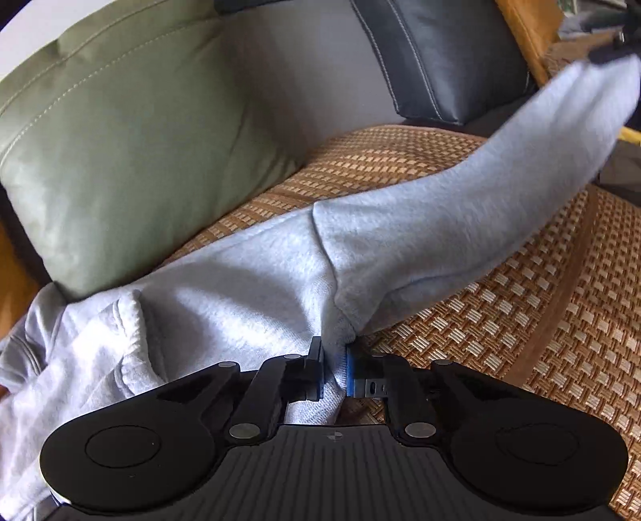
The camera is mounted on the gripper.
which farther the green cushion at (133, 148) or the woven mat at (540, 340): the green cushion
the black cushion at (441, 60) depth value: 0.44 m
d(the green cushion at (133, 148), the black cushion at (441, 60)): 0.54 m
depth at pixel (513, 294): 0.17 m
